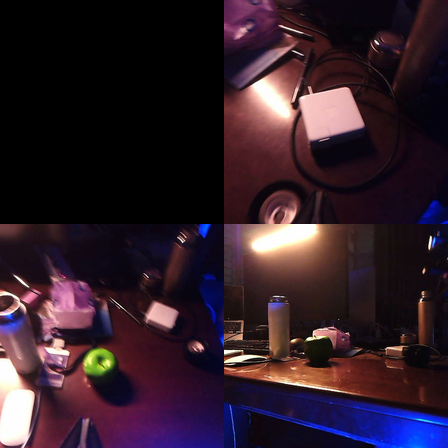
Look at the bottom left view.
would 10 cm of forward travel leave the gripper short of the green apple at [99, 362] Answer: Yes.
